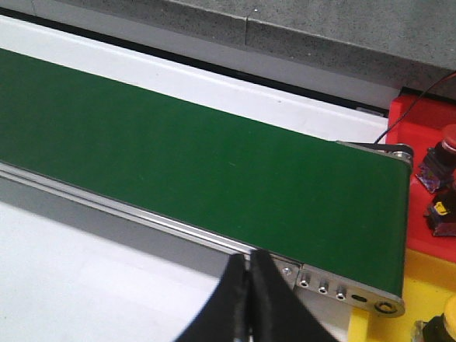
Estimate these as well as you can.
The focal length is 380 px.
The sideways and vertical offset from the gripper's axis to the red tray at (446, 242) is 20.4 centimeters right and 13.3 centimeters down.
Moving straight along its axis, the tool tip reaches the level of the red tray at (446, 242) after 25.7 centimeters.
